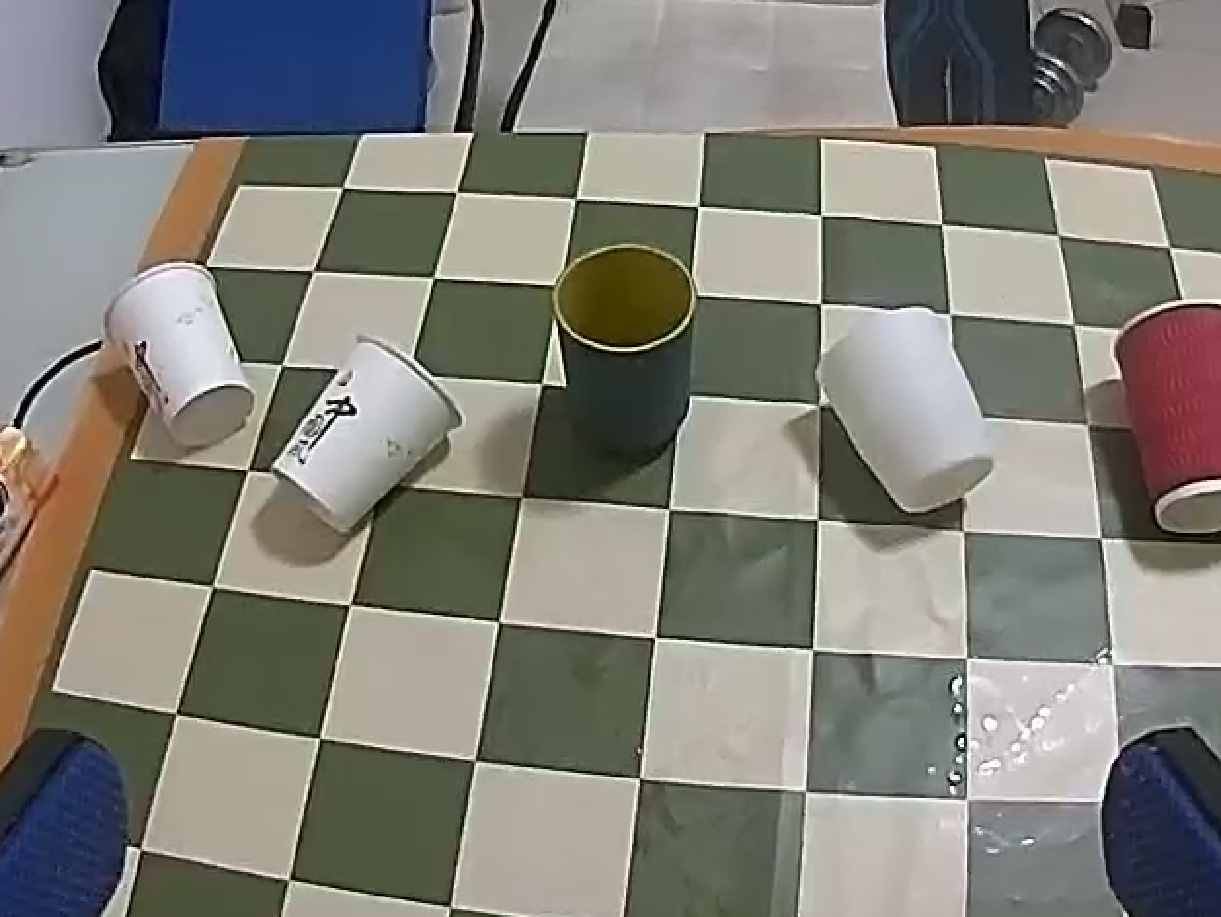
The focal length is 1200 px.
Input: Counting sideways only, which of the red ribbed cup seen at (1188,359) or the plain white cup seen at (896,387) sits farther from the left side of the frame?
Output: the red ribbed cup
Input: If the red ribbed cup seen at (1188,359) is going to bump into the dark green cup seen at (625,307) by moving sideways, it has to move which way in the picture, left or right?
Output: left
Input: As a shutter curtain closes across the frame starting from the left, which is hidden last, the plain white cup seen at (896,387) or the dark green cup seen at (625,307)?
Output: the plain white cup
